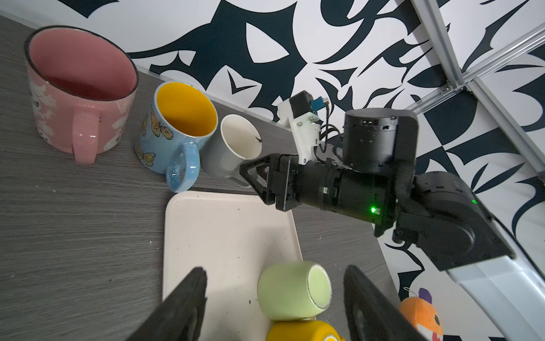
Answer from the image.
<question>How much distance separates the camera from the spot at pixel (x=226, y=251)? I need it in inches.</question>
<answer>About 13.6 in.</answer>
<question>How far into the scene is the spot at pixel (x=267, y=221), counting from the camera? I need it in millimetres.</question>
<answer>432 mm.</answer>
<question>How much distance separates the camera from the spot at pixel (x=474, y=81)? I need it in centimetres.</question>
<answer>I'd estimate 62.0 cm.</answer>
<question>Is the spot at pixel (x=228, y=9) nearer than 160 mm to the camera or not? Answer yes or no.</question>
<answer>No.</answer>
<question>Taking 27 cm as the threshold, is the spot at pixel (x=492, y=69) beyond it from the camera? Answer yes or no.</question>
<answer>Yes.</answer>
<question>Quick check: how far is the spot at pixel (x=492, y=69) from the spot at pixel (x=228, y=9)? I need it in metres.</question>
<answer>~0.772 m</answer>
